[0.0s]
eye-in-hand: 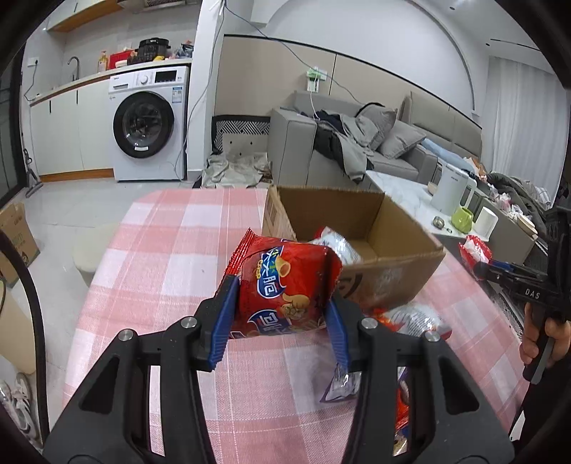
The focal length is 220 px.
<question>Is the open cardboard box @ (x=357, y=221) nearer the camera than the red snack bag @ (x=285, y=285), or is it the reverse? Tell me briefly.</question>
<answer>That would be the red snack bag.</answer>
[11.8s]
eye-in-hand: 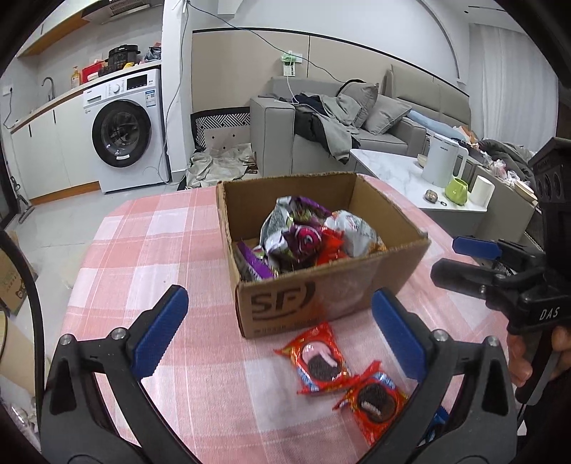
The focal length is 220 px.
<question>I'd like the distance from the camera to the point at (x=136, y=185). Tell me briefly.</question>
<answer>The camera is 1338 mm from the point at (x=136, y=185).</answer>
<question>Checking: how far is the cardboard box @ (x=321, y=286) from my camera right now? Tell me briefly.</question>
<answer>168 mm or so.</answer>
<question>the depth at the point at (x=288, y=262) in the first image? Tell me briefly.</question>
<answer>Approximately 106 mm.</answer>
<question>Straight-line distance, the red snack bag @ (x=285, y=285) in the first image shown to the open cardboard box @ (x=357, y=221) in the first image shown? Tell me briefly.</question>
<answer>I'd say 283 mm.</answer>
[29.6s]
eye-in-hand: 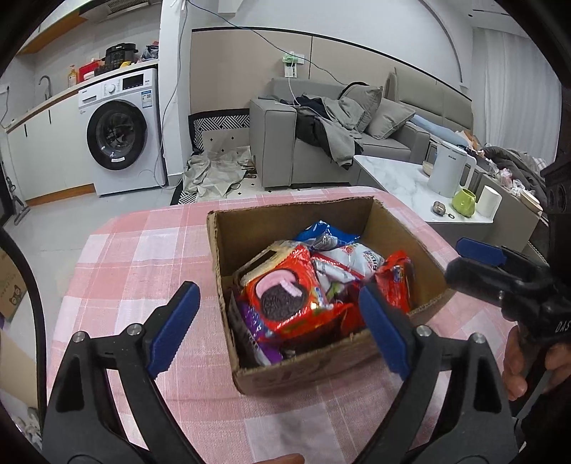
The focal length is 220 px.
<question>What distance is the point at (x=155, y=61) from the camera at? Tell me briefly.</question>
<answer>897 mm from the camera.</answer>
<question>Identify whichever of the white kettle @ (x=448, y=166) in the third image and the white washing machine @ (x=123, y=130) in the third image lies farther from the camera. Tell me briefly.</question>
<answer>Farther: the white washing machine</answer>
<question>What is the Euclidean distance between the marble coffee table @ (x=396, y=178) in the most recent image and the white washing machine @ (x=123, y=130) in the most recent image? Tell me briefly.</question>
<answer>Estimated: 1663 mm.</answer>
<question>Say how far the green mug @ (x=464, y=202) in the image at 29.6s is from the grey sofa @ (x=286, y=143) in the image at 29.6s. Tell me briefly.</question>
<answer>About 986 mm apart.</answer>
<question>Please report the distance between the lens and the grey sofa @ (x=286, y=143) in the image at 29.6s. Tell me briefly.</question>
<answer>Somewhere near 1222 mm.</answer>
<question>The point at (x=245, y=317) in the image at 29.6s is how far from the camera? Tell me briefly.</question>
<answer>It's about 140 mm away.</answer>
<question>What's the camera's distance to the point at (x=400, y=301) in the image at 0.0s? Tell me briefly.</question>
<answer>The point at (x=400, y=301) in the image at 0.0s sits about 252 mm away.</answer>
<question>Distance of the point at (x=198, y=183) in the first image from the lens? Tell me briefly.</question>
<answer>It's 1411 mm away.</answer>
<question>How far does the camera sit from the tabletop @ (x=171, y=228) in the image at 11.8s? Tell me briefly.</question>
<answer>Estimated at 350 mm.</answer>
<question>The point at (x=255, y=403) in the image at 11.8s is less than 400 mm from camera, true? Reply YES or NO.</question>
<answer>YES</answer>
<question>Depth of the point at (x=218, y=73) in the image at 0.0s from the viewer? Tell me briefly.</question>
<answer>Its depth is about 1532 mm.</answer>
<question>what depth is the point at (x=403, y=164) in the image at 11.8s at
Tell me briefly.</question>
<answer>Around 997 mm.</answer>
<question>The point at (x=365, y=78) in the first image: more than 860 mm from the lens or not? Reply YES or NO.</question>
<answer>YES</answer>
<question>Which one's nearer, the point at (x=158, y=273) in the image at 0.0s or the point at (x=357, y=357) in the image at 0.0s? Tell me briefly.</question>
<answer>Going with the point at (x=357, y=357) in the image at 0.0s.</answer>
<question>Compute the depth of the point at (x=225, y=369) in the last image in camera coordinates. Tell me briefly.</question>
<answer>179 mm or so.</answer>
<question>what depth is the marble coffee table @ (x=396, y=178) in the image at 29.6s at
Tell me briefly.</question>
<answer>Around 844 mm.</answer>
